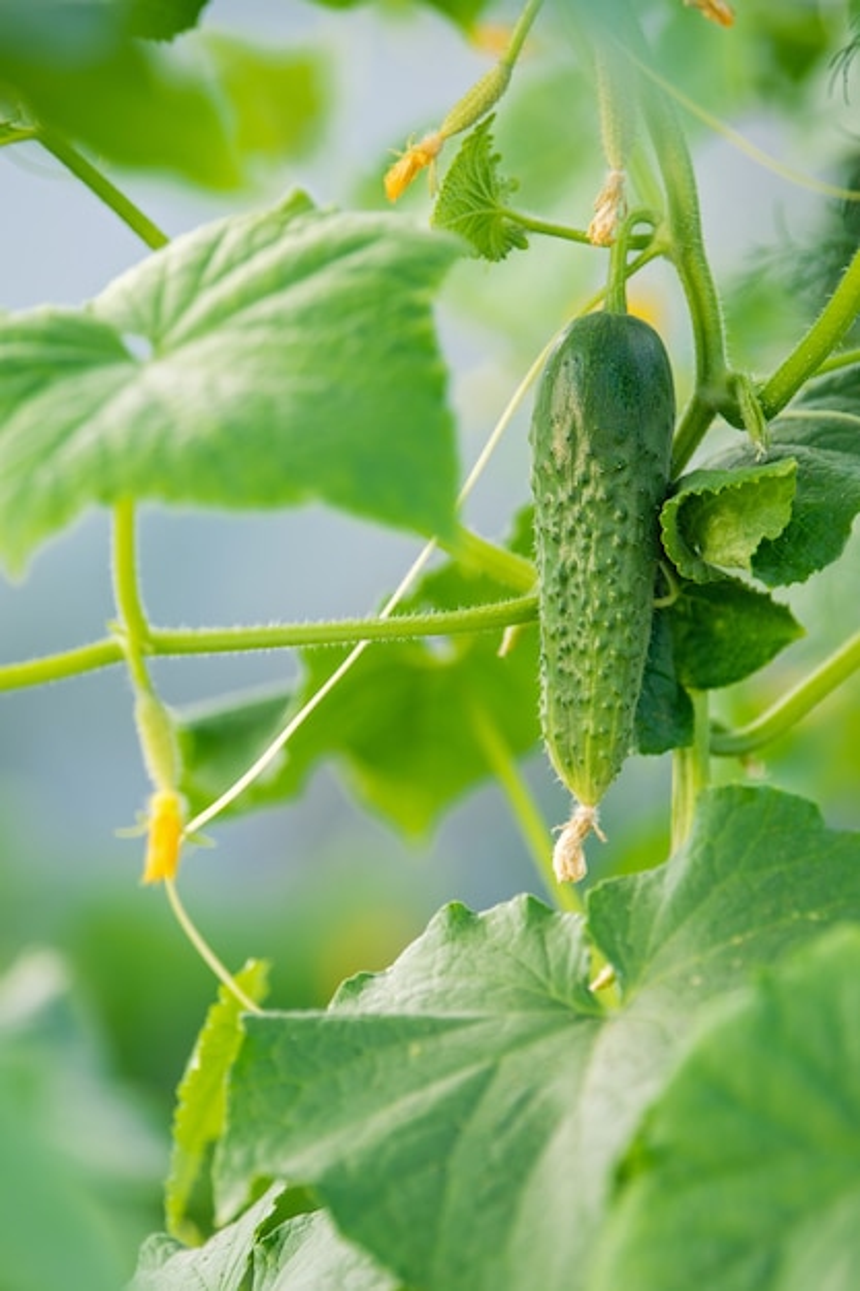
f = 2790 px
The green leaf located at x=384, y=718 is how far from the camera? (Unit: cm)
Answer:
77.2 cm
The spot at x=607, y=1073 or the large green cucumber located at x=599, y=545, which one's closer?
Answer:
The spot at x=607, y=1073
what depth is the green stem located at x=343, y=632 at
(Unit: cm)
Answer:
53.4 cm
